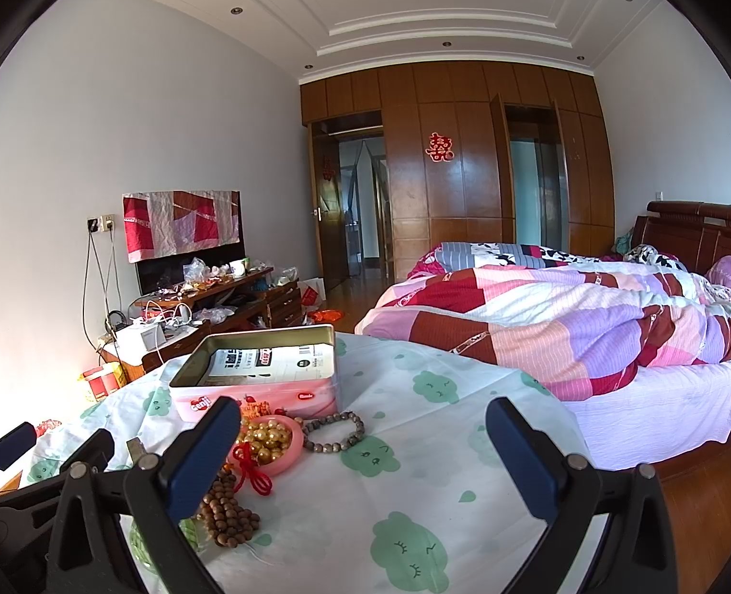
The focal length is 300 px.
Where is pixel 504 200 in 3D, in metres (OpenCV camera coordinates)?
(1.403, -0.987, 2.624)

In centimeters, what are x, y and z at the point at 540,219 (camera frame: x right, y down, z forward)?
(224.4, -103.3, 321.1)

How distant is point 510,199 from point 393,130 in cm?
145.2

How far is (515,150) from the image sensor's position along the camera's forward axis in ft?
10.128

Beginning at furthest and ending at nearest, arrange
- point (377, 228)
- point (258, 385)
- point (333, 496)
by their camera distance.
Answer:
point (377, 228), point (258, 385), point (333, 496)

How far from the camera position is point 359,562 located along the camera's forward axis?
0.125 meters

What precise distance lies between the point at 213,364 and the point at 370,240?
4.096 metres

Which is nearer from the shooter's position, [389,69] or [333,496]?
[333,496]

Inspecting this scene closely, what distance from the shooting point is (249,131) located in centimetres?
215.3

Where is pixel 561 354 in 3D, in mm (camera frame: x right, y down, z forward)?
(386, 106, 477)

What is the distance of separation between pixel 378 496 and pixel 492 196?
309.5 cm

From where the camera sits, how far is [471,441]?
222 millimetres

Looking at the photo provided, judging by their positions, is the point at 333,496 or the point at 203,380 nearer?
the point at 333,496

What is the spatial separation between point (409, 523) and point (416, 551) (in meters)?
0.025

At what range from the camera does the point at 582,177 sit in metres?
2.320

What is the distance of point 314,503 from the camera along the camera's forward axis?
176 millimetres

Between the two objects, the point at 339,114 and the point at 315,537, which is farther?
the point at 339,114

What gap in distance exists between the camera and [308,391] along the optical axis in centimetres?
27.7

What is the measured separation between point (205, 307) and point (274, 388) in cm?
144.8

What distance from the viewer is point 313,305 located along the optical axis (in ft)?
9.222

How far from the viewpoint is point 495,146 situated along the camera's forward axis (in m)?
2.565

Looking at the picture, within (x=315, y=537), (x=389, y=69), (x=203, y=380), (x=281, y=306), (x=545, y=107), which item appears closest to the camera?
(x=315, y=537)

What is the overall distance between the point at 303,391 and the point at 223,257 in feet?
5.809
